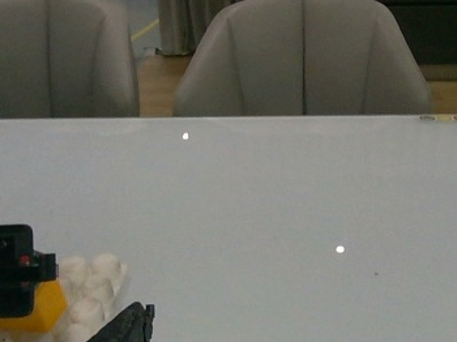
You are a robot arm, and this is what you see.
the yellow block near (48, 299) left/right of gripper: left
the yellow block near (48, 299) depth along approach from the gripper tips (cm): 23.9
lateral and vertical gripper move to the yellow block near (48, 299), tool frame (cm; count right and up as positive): (-21.1, -21.3)
